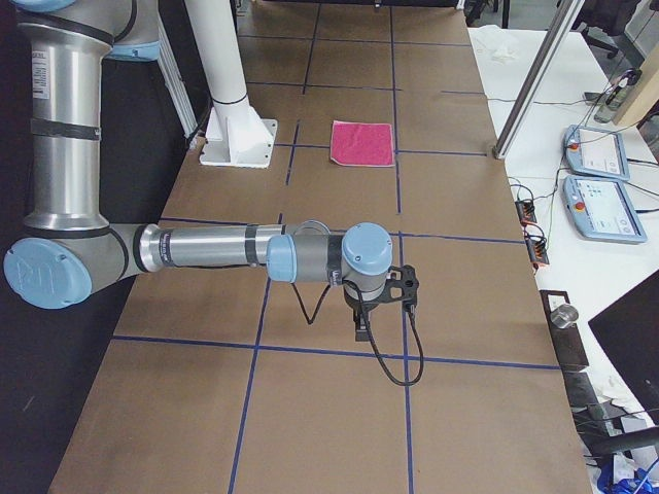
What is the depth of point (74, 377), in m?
1.04
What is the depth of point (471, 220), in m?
1.27
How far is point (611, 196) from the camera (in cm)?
144.8
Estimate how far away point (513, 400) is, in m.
0.94
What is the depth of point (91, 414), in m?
0.93
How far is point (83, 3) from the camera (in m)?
0.52
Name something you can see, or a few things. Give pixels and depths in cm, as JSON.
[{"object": "black monitor", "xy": [628, 328], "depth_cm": 88.3}, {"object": "white pedestal column", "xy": [235, 135], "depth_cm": 136.2}, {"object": "aluminium frame post", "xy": [565, 15], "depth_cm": 101.6}, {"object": "dark box under cup", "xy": [570, 349], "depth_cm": 105.5}, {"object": "metal cup", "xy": [565, 316], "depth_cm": 108.0}]
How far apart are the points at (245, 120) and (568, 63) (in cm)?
177.1
